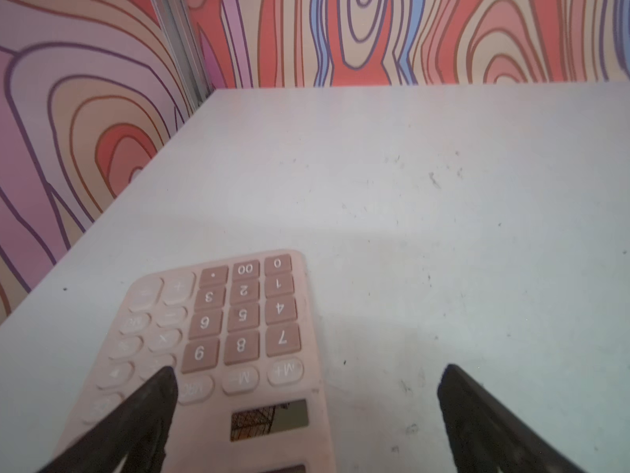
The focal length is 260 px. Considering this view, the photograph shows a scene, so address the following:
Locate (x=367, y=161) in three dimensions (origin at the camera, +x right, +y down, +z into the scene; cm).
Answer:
(5.3, -7.2, 27.1)

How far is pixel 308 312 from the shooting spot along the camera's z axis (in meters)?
0.152

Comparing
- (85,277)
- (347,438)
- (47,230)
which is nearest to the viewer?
(347,438)

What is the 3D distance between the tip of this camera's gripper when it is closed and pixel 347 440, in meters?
0.058

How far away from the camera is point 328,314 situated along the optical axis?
0.558ft

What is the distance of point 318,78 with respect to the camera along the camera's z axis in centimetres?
42.8

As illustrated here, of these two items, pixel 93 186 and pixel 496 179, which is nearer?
pixel 496 179

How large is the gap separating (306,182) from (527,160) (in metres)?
0.208

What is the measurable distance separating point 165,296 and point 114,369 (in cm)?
4.4

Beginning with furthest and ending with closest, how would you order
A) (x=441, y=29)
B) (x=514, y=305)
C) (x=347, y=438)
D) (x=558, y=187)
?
(x=441, y=29) → (x=558, y=187) → (x=514, y=305) → (x=347, y=438)

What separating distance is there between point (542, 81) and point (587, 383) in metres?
0.416

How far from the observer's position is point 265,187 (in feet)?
0.841

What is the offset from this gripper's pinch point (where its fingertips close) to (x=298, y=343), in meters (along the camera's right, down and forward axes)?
(-0.005, 0.002, 0.043)

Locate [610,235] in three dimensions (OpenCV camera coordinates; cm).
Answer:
(20.9, -0.1, 19.5)

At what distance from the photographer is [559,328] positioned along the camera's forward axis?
0.514 ft

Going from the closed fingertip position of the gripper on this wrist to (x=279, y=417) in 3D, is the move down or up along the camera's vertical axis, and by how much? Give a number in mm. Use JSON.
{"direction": "down", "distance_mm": 23}

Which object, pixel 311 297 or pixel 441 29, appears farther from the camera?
pixel 441 29

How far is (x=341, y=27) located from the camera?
14.92 inches

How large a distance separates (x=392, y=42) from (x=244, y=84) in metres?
0.244

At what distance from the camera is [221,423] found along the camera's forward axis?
0.114 meters

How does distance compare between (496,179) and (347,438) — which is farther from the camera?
(496,179)

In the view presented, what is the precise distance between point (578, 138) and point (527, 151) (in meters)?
0.058

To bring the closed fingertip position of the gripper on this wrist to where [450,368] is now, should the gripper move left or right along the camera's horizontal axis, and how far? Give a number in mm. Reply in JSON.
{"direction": "right", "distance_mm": 50}

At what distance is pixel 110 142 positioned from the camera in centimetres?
31.6

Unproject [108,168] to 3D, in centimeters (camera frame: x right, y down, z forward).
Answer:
(-25.5, -7.9, 31.7)

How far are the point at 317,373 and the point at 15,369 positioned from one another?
0.191 metres

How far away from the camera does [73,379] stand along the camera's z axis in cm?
15.3
